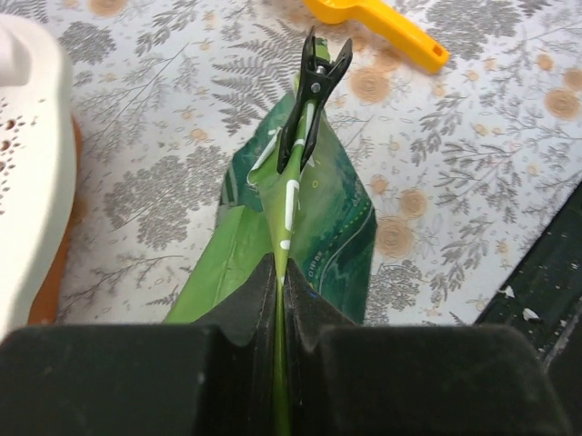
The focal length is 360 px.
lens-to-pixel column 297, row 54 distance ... 399 millimeters.
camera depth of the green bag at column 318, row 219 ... 188 millimeters.
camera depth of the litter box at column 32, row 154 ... 233 millimeters.
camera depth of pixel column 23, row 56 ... 248 millimeters.
